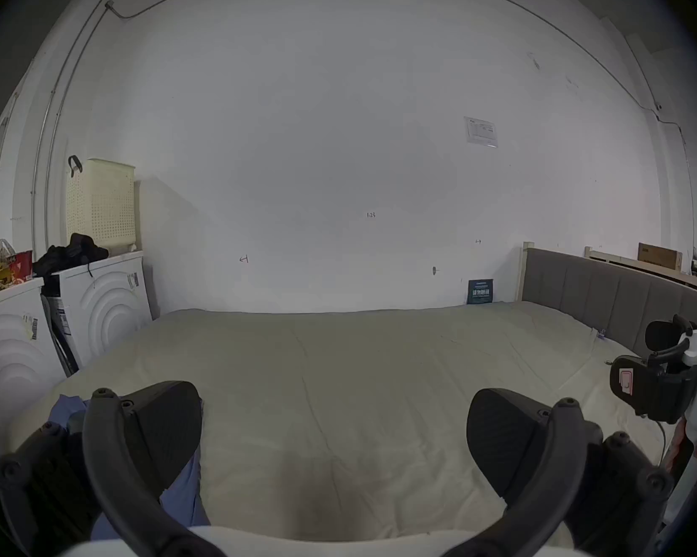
From where the picture was taken, pixel 283,145 is about one hundred three centimetres away.
The range from the camera to pixel 258,403 is forty-nine centimetres.
The vector from pixel 259,223 to pixel 449,235 has a length of ninety-seven centimetres.
Pixel 449,235 is at a depth of one hundred seventeen centimetres.
The camera's distance to pixel 259,223 comes out to one hundred ten centimetres.
